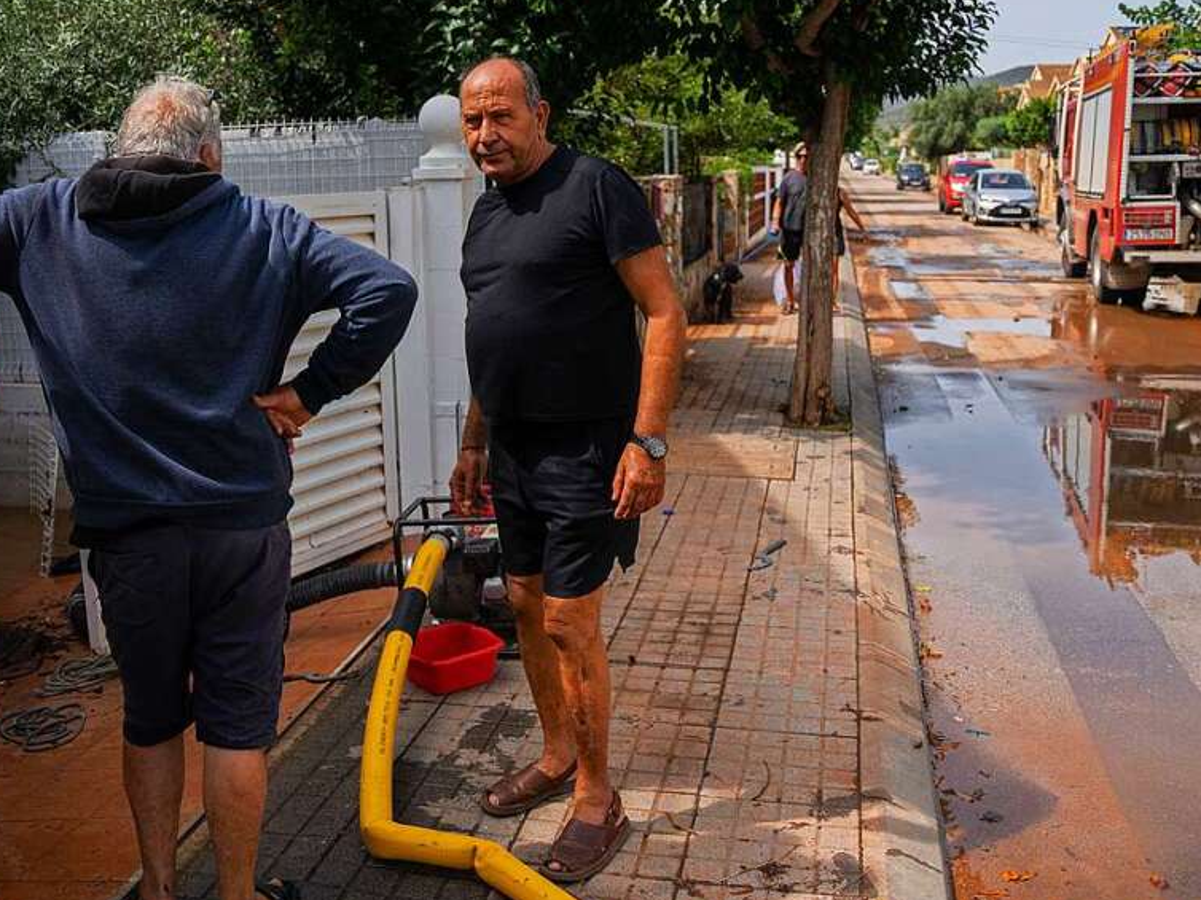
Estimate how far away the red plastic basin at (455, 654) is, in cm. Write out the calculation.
Edges: (409, 657), (499, 657)
Real size ≈ 32.8 cm
Size in the image = 499 - 409 = 90 px
Focal length ≈ 1340 px
Distance from the camera = focal length · real size / size in the image = 1340 · 32.8 / 90 = 488.4 cm
